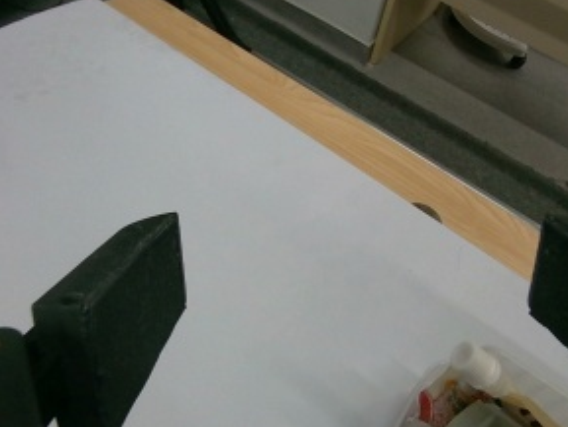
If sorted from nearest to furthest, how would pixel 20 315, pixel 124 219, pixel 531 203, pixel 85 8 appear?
pixel 20 315 → pixel 124 219 → pixel 85 8 → pixel 531 203

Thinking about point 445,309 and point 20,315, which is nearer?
point 20,315

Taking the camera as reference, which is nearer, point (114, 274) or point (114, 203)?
point (114, 274)

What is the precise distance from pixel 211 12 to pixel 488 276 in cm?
136.8

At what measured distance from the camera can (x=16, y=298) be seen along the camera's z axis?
0.362m

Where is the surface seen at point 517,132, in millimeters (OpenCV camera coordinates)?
(835, -288, 1451)

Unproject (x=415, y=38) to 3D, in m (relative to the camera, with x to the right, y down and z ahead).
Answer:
(0.546, -0.725, 1.711)

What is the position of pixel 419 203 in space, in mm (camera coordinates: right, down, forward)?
(156, -11, 480)

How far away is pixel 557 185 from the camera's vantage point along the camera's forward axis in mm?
1332

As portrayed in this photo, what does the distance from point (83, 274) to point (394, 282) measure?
359mm

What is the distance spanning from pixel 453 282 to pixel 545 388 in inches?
5.45

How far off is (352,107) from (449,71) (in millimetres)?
462

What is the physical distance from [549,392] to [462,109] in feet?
4.578

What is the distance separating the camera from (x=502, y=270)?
0.417m

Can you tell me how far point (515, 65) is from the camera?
1.659m

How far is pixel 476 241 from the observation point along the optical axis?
45.9 centimetres

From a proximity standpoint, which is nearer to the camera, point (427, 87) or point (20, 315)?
point (20, 315)

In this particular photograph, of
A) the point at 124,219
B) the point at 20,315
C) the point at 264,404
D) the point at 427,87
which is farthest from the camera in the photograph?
the point at 427,87

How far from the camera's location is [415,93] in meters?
1.517

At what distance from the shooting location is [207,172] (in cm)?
45.3

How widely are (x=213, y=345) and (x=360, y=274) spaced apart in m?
0.146

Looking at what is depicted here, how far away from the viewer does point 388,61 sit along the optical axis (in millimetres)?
1606

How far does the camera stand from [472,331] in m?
0.377
